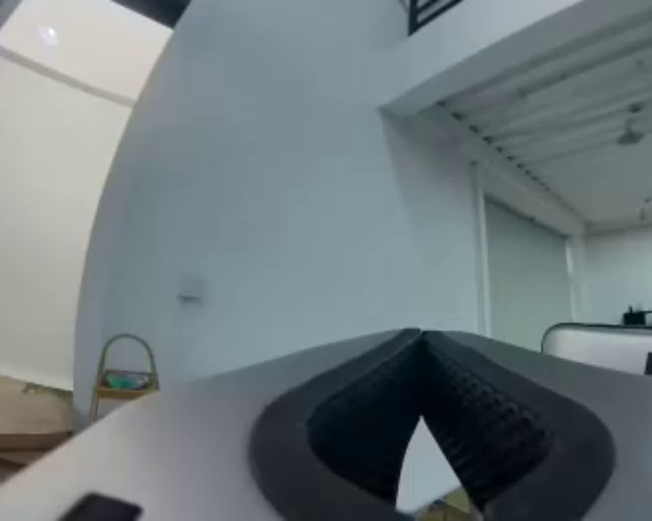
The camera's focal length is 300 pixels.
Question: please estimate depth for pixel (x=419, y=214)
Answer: 1.82 m

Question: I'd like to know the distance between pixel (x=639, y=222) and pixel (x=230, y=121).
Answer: 5.97 m

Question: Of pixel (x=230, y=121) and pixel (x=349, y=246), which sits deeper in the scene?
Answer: pixel (x=349, y=246)

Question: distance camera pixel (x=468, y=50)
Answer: 1.09 m

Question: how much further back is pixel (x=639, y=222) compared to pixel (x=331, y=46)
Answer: 1.77 m

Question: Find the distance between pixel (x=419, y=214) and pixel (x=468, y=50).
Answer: 1.04 m

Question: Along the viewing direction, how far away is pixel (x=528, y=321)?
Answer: 2.94 m

